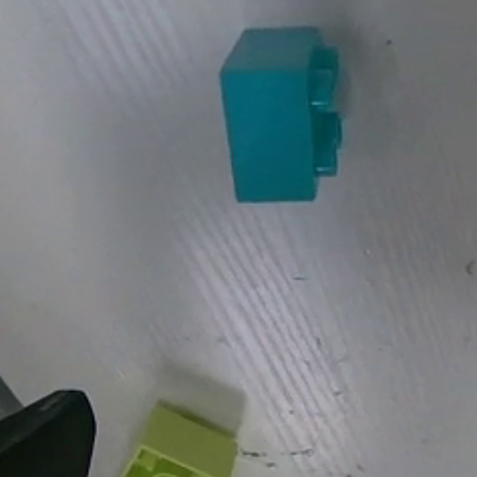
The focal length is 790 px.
So how long's the small cyan brick at x=278, y=115 in millimetres? 41 millimeters
If I'm looking through this camera, how far away is the small cyan brick at x=278, y=115 in millimetres? 172 millimeters
